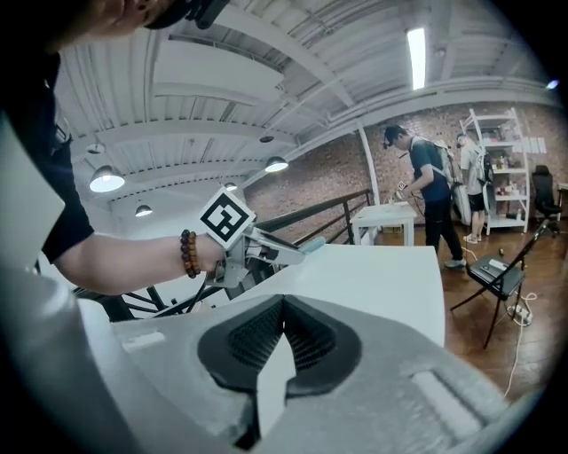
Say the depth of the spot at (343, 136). 264.3 cm from the camera.
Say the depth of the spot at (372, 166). 235.3 cm from the camera.
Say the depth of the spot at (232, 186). 422.1 cm from the camera.
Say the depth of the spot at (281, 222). 88.9 cm from the camera.
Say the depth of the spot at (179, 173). 292.7 cm from the camera.
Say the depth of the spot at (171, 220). 400.7 cm from the camera.
